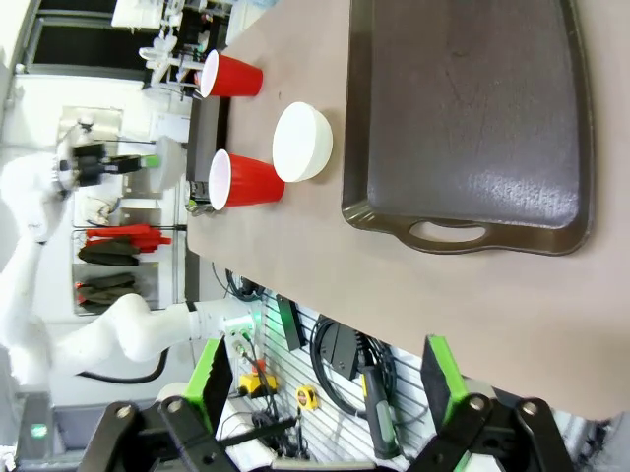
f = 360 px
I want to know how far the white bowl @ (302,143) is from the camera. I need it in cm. 46.6 centimetres
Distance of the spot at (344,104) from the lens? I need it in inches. 18.2 inches
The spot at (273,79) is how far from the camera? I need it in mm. 634 millimetres
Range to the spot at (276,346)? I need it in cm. 94.1 centimetres
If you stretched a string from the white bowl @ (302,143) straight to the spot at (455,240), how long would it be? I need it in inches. 9.7 inches
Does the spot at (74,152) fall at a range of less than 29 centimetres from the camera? nope
